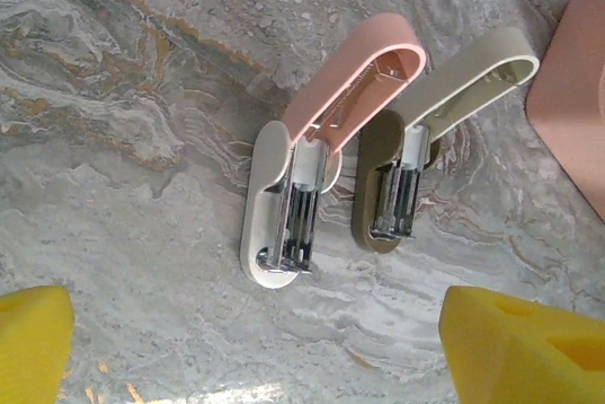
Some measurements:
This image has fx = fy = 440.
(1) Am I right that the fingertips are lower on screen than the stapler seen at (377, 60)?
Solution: Yes.
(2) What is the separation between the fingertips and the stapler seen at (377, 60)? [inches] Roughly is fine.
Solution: 3 inches, roughly.
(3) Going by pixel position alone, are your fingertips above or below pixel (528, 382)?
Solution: The fingertips appear above pixel (528, 382) in the photo.
